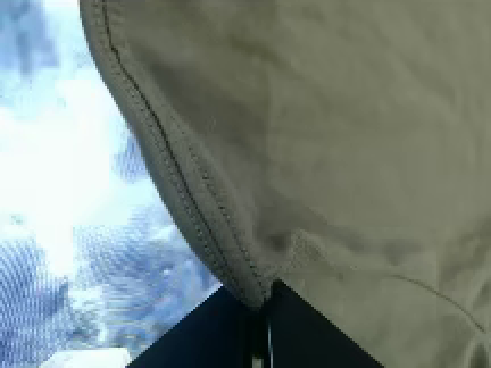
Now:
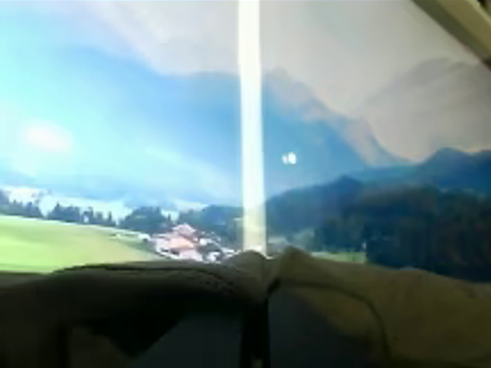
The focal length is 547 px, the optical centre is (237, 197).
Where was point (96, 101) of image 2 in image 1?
out of view
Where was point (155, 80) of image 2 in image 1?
out of view
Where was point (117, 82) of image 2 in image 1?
out of view
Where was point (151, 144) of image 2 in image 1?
out of view
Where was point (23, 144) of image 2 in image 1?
out of view
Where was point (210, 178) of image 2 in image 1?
out of view
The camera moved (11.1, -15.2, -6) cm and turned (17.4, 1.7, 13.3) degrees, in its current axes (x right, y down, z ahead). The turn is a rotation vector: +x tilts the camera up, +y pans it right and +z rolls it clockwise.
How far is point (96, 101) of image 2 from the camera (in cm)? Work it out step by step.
Same point in image 1: out of view, so can't triangulate
Depth ≈ 36.1 cm
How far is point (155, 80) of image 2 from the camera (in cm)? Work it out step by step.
Same point in image 1: out of view, so can't triangulate
Depth ≈ 39.8 cm
